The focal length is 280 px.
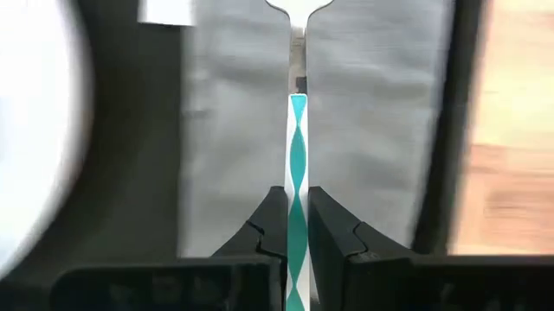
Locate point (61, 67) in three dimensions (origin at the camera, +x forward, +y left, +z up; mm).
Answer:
(157, 122, 50)

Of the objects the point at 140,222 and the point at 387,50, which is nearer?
the point at 387,50

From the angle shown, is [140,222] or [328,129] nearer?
[328,129]

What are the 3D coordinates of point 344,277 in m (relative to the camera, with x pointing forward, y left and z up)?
(0.063, -0.015, -0.028)

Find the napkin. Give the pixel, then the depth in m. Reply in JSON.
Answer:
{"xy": [372, 130], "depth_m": 0.140}

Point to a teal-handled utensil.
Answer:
(296, 130)

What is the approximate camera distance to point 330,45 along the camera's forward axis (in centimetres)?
13.4

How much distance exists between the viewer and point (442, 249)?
15.4cm

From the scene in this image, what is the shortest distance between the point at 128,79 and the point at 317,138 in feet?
0.362

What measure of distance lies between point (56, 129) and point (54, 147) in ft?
0.035

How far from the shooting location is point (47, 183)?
0.531 feet

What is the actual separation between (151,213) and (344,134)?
0.387 ft

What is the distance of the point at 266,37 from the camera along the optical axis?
0.445 ft

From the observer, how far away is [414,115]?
0.142 meters

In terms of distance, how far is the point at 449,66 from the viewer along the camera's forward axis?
0.473 ft

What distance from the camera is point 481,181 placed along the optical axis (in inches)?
6.12

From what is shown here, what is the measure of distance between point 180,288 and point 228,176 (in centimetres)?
11.5

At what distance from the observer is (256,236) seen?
0.067 meters
